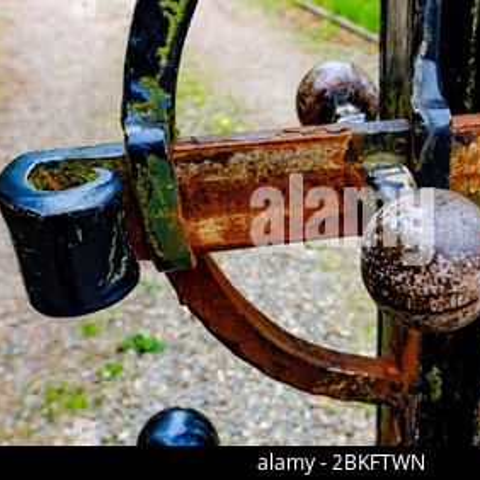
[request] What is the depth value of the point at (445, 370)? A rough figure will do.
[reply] 42cm
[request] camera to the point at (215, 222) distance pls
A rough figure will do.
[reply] 36cm
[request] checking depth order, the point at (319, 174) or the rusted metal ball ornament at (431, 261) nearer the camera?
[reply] the rusted metal ball ornament at (431, 261)
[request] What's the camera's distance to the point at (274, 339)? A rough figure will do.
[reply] 40cm
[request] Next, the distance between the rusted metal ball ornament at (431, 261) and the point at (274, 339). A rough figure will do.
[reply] 11cm
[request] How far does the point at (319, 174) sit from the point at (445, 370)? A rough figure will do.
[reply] 11cm
